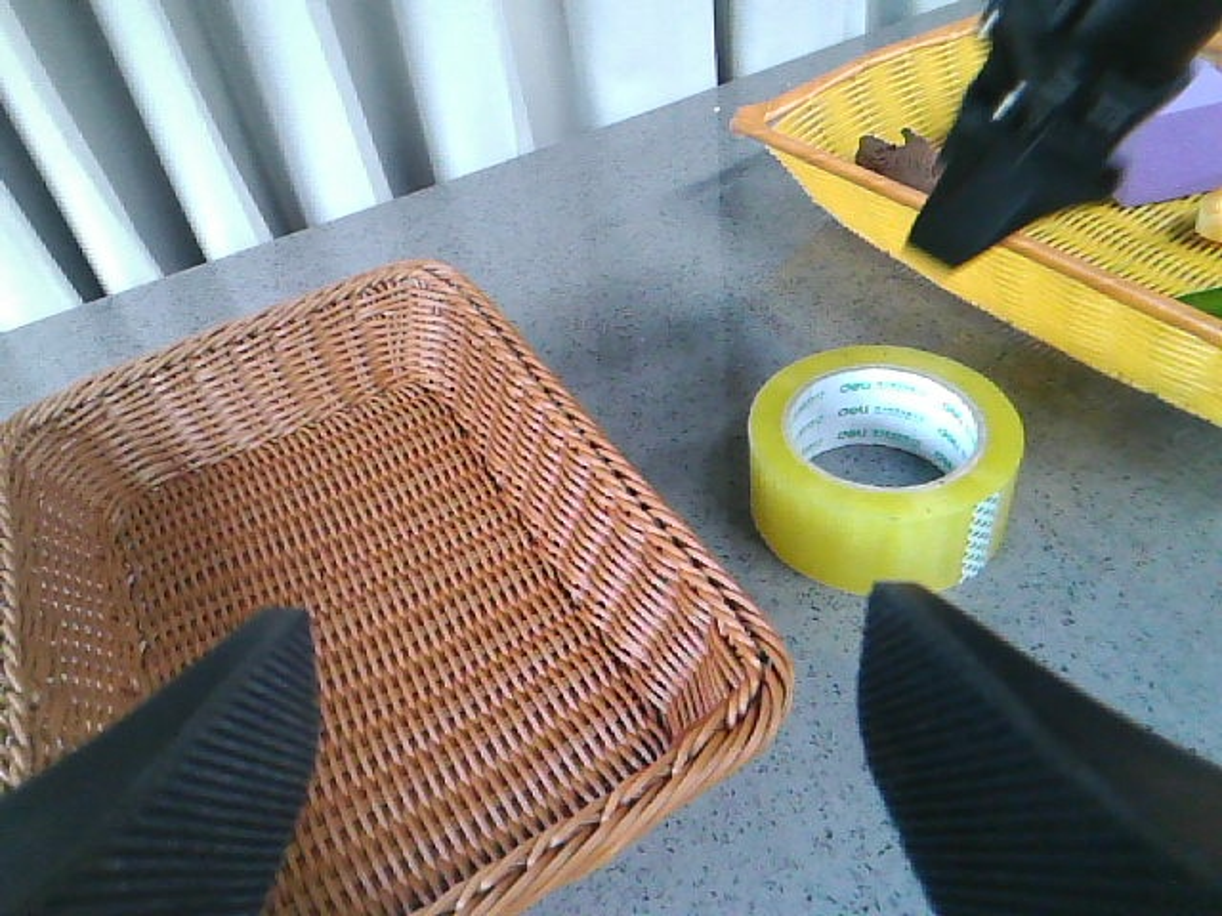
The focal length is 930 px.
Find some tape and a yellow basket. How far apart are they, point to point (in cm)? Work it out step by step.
Tape: at (854, 535), depth ≈ 37.4 cm
Yellow basket: at (1089, 277), depth ≈ 42.2 cm
Gap across the image ≈ 16.0 cm
Depth gap = 42.2 − 37.4 = 4.8 cm
Distance = √(gap across the image² + depth gap²) = √(16.0² + 4.8²) = 16.7 cm
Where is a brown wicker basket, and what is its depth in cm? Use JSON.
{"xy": [545, 668], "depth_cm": 36.8}
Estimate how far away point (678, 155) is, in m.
0.71
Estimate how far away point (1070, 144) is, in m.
0.30
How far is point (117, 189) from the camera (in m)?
0.64
